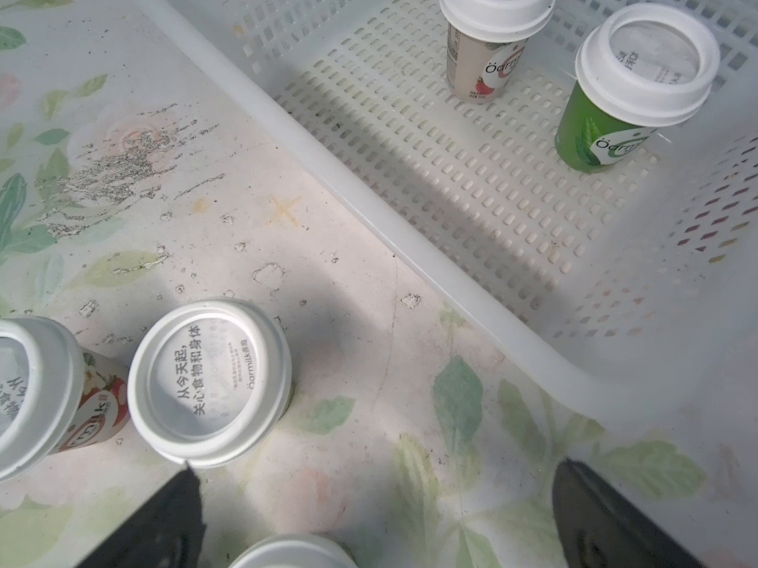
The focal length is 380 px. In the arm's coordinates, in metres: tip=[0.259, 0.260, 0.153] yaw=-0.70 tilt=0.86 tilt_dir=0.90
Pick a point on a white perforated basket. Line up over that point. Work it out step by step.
White perforated basket: pixel (618, 272)
Spot straight below the gripper: (379, 454)
Error right in the image ≈ 0.145 m
Error up in the image ≈ 0.096 m
Image right, in the arm's axes = (cos(yaw), sin(yaw)) = (cos(-0.70), sin(-0.70)) = (0.765, -0.644)
Image up, in the arm's axes = (-sin(yaw), cos(yaw)) = (0.644, 0.765)
Move = error right · image right + error up · image up = 0.145 · (0.765, -0.644) + 0.096 · (0.644, 0.765) = (0.173, -0.020) m
Goal = tip + move = (0.259, 0.260) + (0.173, -0.020) = (0.432, 0.240) m
Distance to move = √(0.173² + (-0.020)²) = 0.174 m
Lined up already (within 0.02 m)? 0.174 ≥ 0.02, so no
